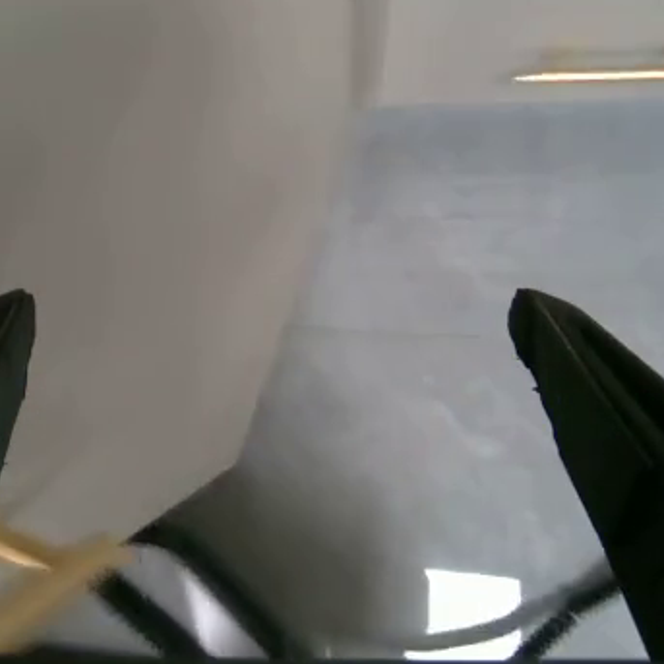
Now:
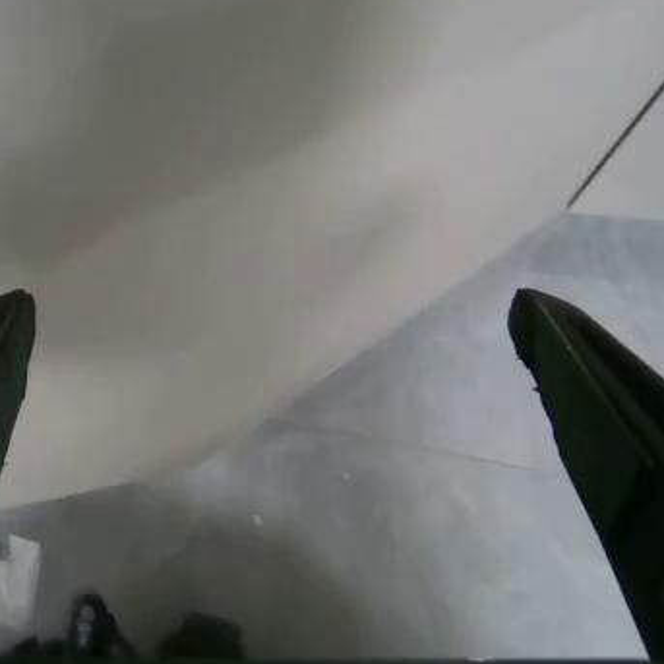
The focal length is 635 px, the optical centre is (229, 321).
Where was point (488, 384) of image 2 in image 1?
[331, 263]
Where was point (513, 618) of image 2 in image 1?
[364, 452]
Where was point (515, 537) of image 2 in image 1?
[361, 386]
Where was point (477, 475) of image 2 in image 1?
[327, 340]
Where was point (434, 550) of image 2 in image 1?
[297, 407]
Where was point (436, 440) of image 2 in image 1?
[292, 315]
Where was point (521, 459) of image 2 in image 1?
[362, 322]
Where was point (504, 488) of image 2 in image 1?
[350, 348]
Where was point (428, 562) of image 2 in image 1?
[293, 417]
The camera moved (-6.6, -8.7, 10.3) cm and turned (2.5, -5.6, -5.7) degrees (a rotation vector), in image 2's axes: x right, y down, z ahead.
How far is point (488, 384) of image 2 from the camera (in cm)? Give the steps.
Match in image 1: (331, 263)
Lens distortion: small
Without the rotation = (331, 263) rotated by (-2.5, 5.6, 5.7) degrees = (399, 304)
Disparity in x = 399 - 488 = -89 px
Pixels from centre = 399 - 229 = 170 px
Depth = (focal length * move right - pixels from centre * move ahead) / disparity = (635 * (-6.6) - 170 * 10.3) / (-89) = (-4191 - 1751) / (-89) = -5942 / (-89) = 66.8 cm
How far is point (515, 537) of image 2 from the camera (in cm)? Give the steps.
Match in image 1: (361, 386)
Lens distortion: small
Without the rotation = (361, 386) rotated by (-2.5, 5.6, 5.7) degrees = (419, 432)
Disparity in y = 432 - 537 = -105 px
Pixels from centre = 432 - 321 = 111 px
Depth = (focal length * move down - pixels from centre * move ahead) / disparity = (635 * (-8.7) - 111 * 10.3) / (-105) = (-5524.5 - 1143.3) / (-105) = -6667.8 / (-105) = 63.5 cm
